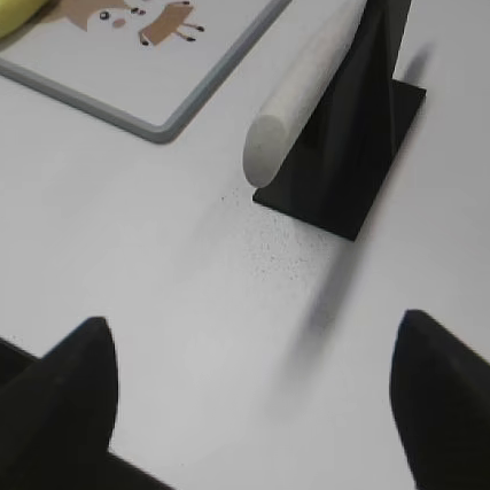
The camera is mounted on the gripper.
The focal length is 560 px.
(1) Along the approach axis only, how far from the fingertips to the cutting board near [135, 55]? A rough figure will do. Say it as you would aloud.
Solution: Four hundred millimetres.
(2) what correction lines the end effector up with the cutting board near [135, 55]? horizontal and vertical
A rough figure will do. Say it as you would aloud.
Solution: Ninety-five millimetres left, eighteen millimetres up.
